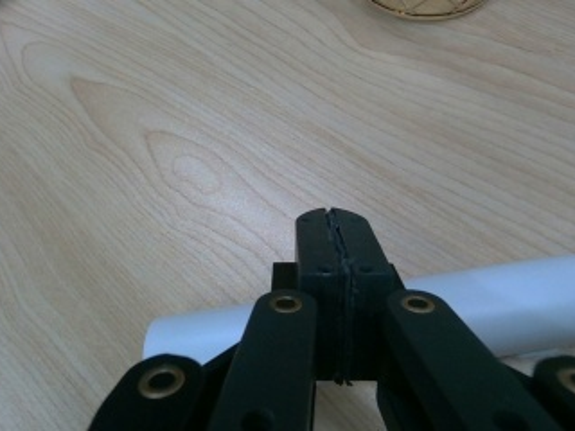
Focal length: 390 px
What's the range from the camera to the white toothbrush-like stick near (545, 288)? Round it. Answer: 11 centimetres
Okay, pixel (203, 243) versus pixel (135, 126): which one's closer to the camera? Answer: Pixel (203, 243)
If you stretched a string from pixel (453, 342) straight to the white toothbrush-like stick near (545, 288), how long would it be? Round it. Answer: 7 centimetres
Which has the larger distance to the camera, pixel (453, 342) or pixel (26, 363)? Answer: Pixel (26, 363)
What depth would a depth sensor at the camera report for pixel (200, 79)? Round it. Answer: 18 centimetres
Estimate how far from the lens pixel (153, 135) is. Round it. Answer: 17 centimetres
How far away from the viewer does pixel (568, 36) sit? Round it. Answer: 17 centimetres
